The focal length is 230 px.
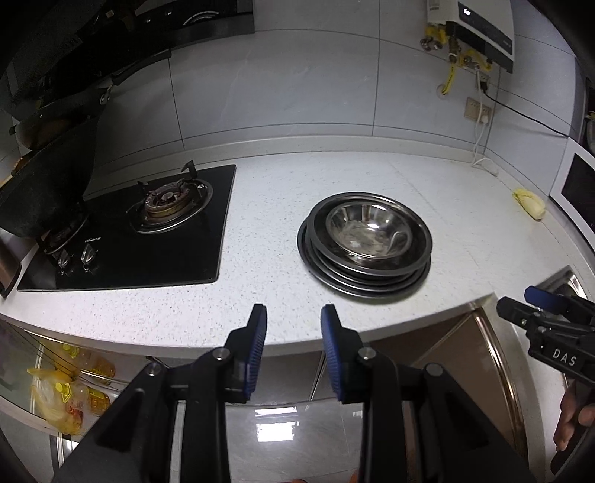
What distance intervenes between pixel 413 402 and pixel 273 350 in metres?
0.207

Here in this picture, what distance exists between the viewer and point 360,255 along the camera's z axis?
0.898 ft

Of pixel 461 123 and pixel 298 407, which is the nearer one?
pixel 461 123

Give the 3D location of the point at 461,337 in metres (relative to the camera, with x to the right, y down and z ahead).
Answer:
(0.347, 0.183, 0.354)

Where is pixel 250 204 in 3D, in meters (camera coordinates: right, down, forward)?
(-0.086, -0.088, 0.436)

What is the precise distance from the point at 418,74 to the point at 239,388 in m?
0.818

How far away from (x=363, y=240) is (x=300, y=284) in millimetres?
123

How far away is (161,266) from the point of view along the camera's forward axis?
318mm

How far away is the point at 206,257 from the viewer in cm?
33.0

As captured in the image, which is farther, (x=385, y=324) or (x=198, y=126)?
(x=198, y=126)

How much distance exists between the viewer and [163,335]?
23.9cm

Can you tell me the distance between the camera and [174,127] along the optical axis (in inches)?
20.75

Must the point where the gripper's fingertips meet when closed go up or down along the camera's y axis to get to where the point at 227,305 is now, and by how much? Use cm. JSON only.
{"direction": "down", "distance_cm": 3.6}

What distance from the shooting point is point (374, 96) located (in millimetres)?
531

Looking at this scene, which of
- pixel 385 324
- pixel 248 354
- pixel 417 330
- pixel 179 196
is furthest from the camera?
pixel 179 196

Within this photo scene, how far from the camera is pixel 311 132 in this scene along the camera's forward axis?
60.4 centimetres

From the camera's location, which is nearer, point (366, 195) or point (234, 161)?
point (366, 195)

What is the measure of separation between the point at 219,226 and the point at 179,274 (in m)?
0.117

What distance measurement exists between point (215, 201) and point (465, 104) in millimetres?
895

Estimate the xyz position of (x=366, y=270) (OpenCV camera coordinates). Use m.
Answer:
(0.081, 0.023, 0.246)

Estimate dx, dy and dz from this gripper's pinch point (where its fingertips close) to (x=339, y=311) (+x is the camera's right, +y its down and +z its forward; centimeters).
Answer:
(5.5, 4.0, 13.6)

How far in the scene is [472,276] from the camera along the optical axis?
0.290 m

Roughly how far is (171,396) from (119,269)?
1.185 feet

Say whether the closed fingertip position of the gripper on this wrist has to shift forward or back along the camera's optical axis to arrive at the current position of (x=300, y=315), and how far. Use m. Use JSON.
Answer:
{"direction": "forward", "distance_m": 0.134}

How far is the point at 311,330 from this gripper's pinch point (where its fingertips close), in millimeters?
134

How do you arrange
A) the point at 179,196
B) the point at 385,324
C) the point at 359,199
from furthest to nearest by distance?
the point at 179,196 → the point at 359,199 → the point at 385,324

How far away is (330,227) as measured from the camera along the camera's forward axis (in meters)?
0.314
